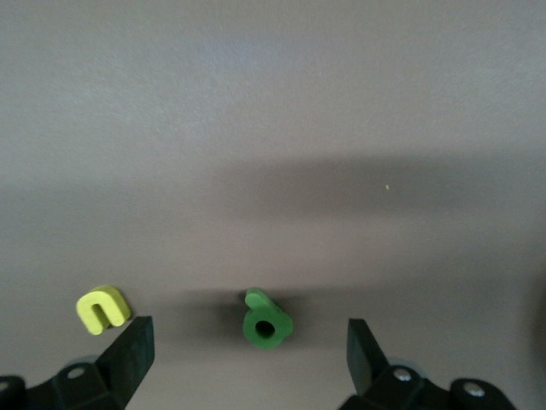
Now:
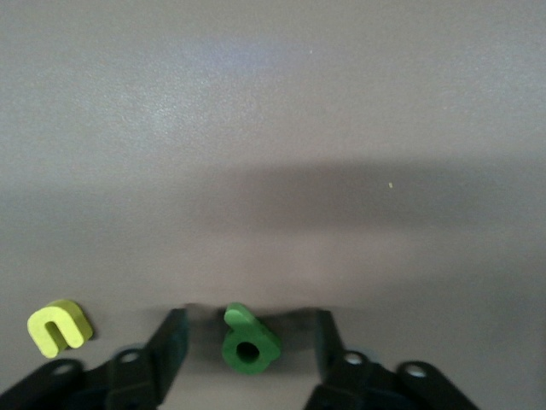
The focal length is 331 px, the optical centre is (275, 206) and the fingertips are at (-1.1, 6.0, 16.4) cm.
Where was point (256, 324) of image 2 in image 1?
[271, 306]
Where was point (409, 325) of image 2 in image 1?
[404, 304]
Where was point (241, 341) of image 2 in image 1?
[259, 320]
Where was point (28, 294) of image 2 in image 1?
[76, 281]
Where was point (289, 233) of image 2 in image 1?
[300, 225]
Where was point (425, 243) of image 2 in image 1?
[420, 231]
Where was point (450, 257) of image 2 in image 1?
[442, 244]
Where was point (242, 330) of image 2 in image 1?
[260, 310]
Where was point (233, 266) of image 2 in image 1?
[252, 256]
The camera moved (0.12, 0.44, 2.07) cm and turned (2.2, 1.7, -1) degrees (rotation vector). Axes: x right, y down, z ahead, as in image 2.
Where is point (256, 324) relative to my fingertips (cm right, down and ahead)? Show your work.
Match in image 1: (271, 306)
Lens distortion: small
Without the rotation = (271, 306) rotated by (-2.2, -1.7, 1) degrees = (259, 320)
Shift in y = 320 − 324 = -4 px, too small to triangulate
Depth ≈ 15.3 cm
Right of the camera = (x − centre x) × depth ÷ focal length = (256 − 275) × 15.3 ÷ 331 = -0.9 cm
Down from the camera = (y − centre y) × depth ÷ focal length = (324 − 206) × 15.3 ÷ 331 = 5.5 cm
Offset = (right, down, depth) − fingertips = (-0.9, 5.5, 15.3) − (-1.1, 6.0, 16.4) = (0.2, -0.5, -1.1) cm
Between the fingers? yes
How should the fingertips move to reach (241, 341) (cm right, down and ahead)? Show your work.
Match in image 1: (259, 320)
Lens distortion: small
Without the rotation = (259, 320) rotated by (-2.2, -1.7, 1) degrees = (247, 334)
Shift in y = 334 − 341 = -7 px, too small to triangulate
Depth ≈ 15.2 cm
Right of the camera = (x − centre x) × depth ÷ focal length = (241 − 275) × 15.2 ÷ 331 = -1.6 cm
Down from the camera = (y − centre y) × depth ÷ focal length = (341 − 206) × 15.2 ÷ 331 = 6.2 cm
Offset = (right, down, depth) − fingertips = (-1.6, 6.2, 15.2) − (-1.1, 6.0, 16.4) = (-0.5, 0.2, -1.2) cm
Between the fingers? yes
